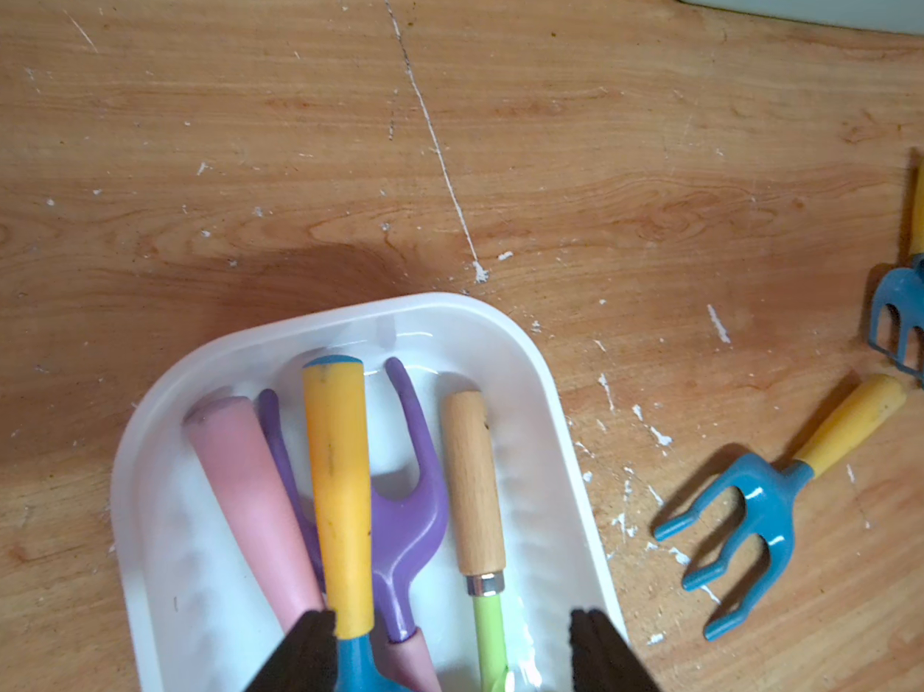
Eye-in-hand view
Find the true width of the yellow handle at (332,377). 2.2 centimetres
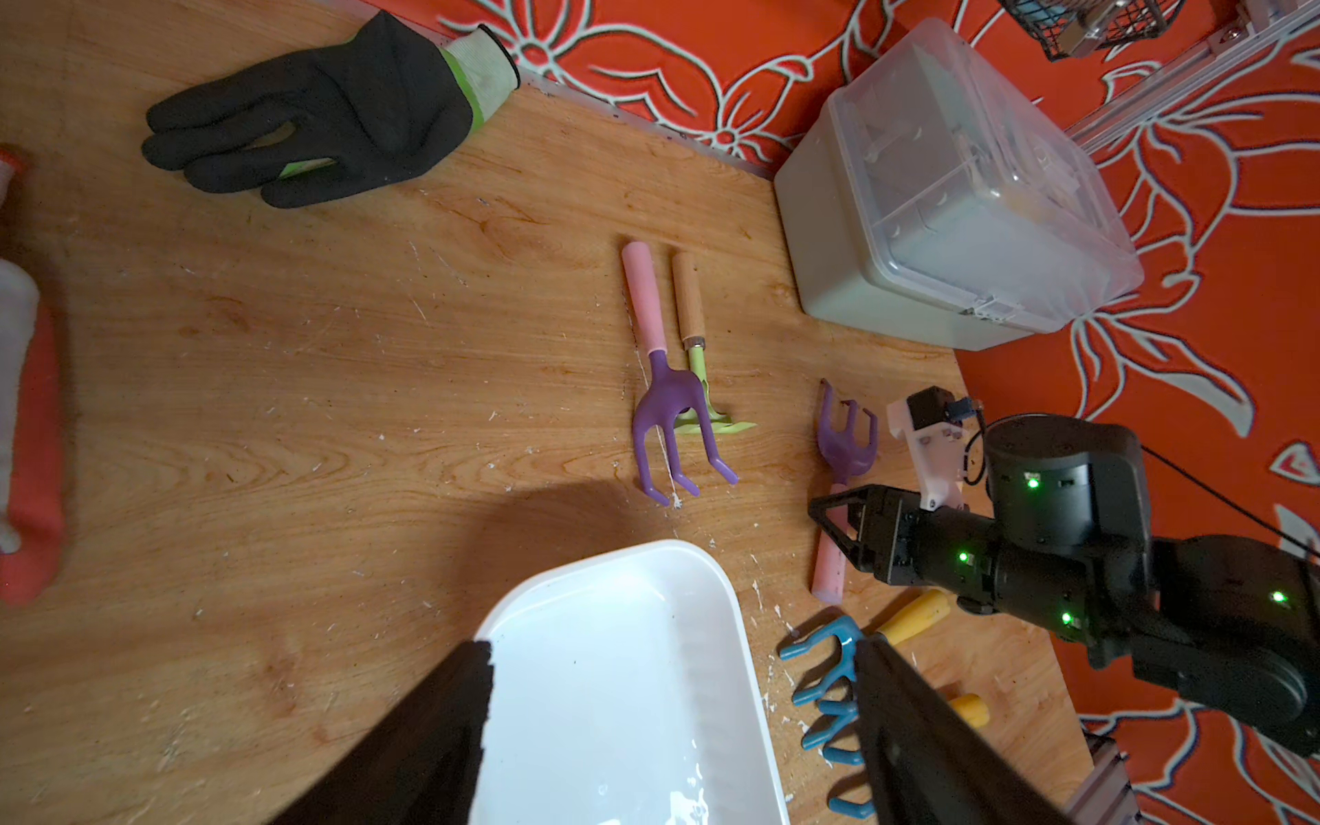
Find the true width of the black glove at (382,101). 9.7 centimetres
